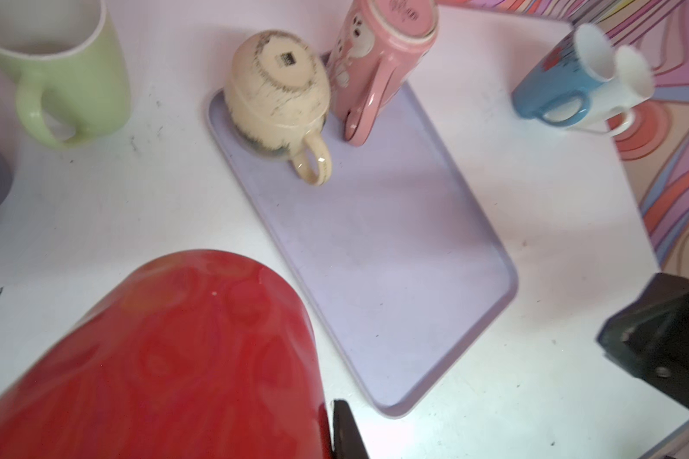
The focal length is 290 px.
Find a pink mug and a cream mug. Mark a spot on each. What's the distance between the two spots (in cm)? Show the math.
Pink mug: pixel (388, 31), depth ≈ 25.8 cm
Cream mug: pixel (276, 90), depth ≈ 24.3 cm
Difference in the image plane ≈ 11.3 cm
Depth difference = 25.8 - 24.3 = 1.5 cm
Distance = √(difference in the image plane² + depth difference²) = √(11.3² + 1.5²) = 11.4 cm
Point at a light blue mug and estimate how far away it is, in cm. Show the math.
Pixel: (578, 65)
Edges: (545, 57), (591, 103)
Apparent span = √((591 - 545)² + (103 - 57)²) = 65 px
Physical span ≈ 8.8 cm
Depth = focal length × physical span / apparent span = 290 × 8.8 / 65 = 39.3 cm
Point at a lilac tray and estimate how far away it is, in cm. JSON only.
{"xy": [388, 242], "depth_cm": 35.3}
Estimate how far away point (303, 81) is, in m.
0.25
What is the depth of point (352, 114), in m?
0.34
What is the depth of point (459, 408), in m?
0.34
